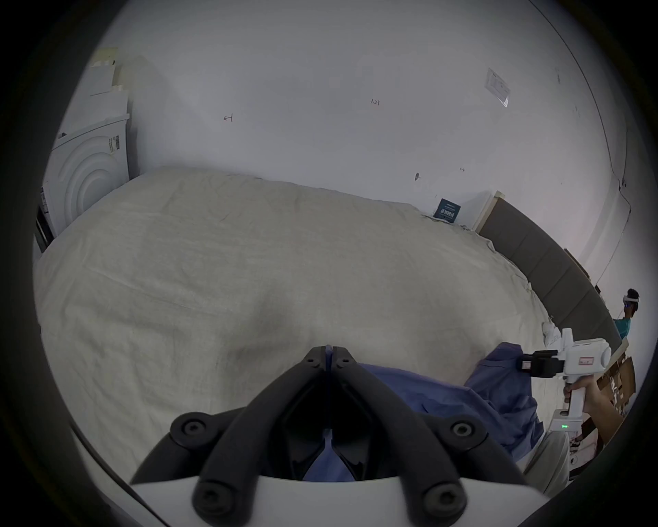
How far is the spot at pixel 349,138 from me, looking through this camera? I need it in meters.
0.780 m, roughly.
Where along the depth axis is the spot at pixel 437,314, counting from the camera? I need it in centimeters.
Around 39.4 cm.
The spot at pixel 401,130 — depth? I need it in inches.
I'd say 29.8 in.
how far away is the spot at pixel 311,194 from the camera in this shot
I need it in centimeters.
Estimated at 74.3 cm.
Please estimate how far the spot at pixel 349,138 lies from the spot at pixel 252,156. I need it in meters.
About 0.465 m.
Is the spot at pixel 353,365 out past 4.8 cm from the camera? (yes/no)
yes
